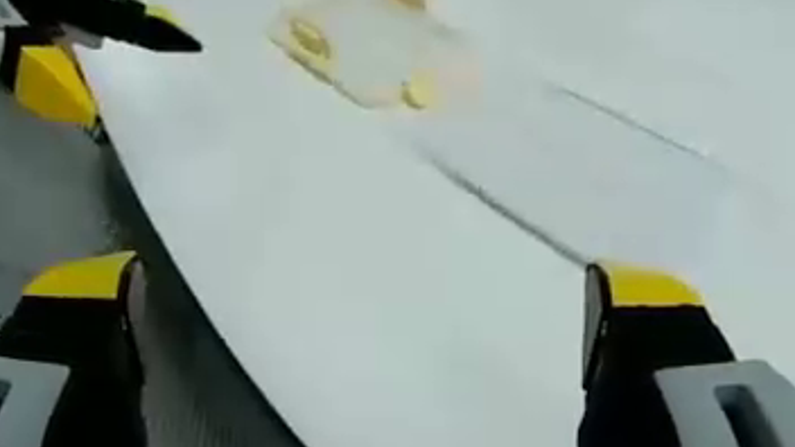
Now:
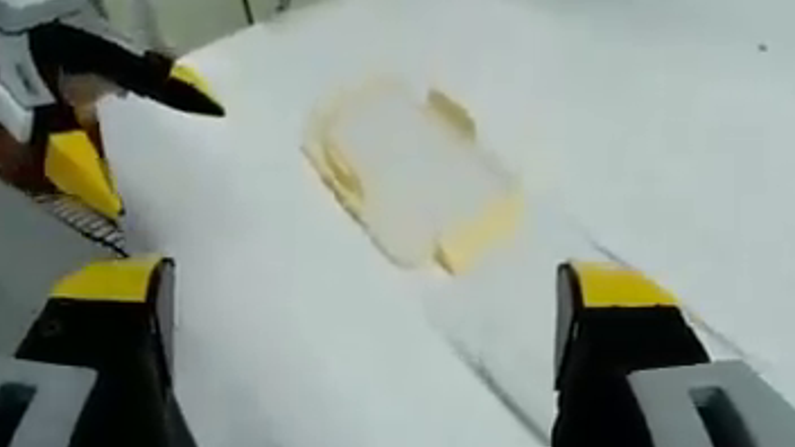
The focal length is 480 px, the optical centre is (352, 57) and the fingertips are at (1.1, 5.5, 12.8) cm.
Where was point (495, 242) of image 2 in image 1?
[459, 87]
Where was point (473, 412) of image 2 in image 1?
[447, 209]
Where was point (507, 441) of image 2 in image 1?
[485, 231]
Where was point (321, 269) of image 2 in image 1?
[296, 118]
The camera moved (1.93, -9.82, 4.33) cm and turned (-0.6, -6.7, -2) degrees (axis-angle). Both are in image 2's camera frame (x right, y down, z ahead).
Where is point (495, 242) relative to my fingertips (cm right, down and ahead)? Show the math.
In image 1: (459, 87)
Lens distortion: too large to triangulate
Estimated depth ~ 27.7 cm
Right of the camera ~ 9.0 cm
Down from the camera ~ 11.7 cm
From the fingertips = (right, down, depth) - fingertips = (9.0, 11.7, 27.7) - (1.1, 5.5, 12.8) = (7.9, 6.2, 14.9) cm
If I closed now, would that point be between the fingertips? no
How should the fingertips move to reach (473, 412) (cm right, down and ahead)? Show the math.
In image 1: (447, 209)
Lens distortion: too large to triangulate
Estimated depth ~ 18.7 cm
Right of the camera ~ 6.1 cm
Down from the camera ~ 17.8 cm
From the fingertips = (right, down, depth) - fingertips = (6.1, 17.8, 18.7) - (1.1, 5.5, 12.8) = (5.0, 12.3, 5.9) cm
If I closed now, would that point be between the fingertips? no
